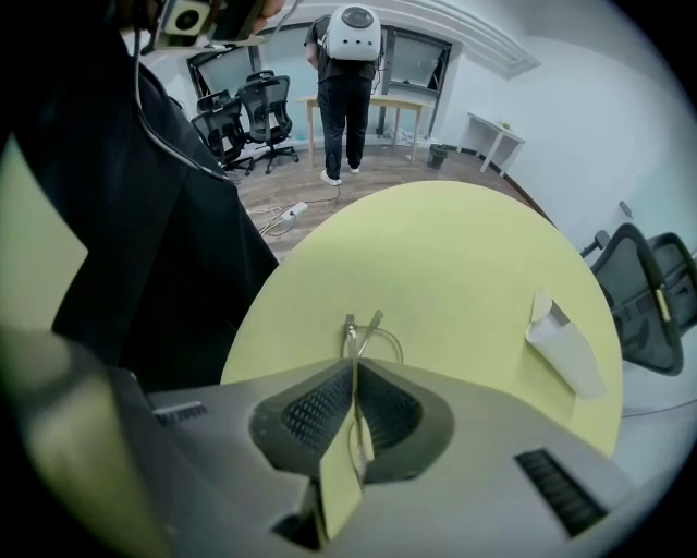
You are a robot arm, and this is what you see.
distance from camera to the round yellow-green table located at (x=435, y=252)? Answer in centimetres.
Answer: 19.6cm
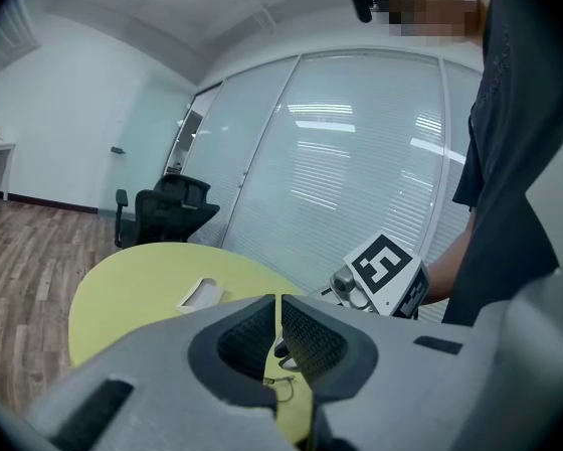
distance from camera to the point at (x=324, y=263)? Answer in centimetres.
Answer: 73.1cm
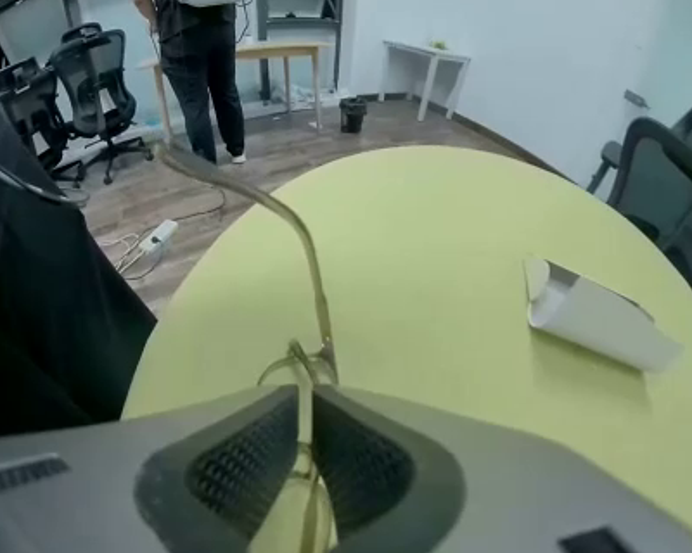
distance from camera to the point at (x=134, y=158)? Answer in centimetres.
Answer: 150.6cm
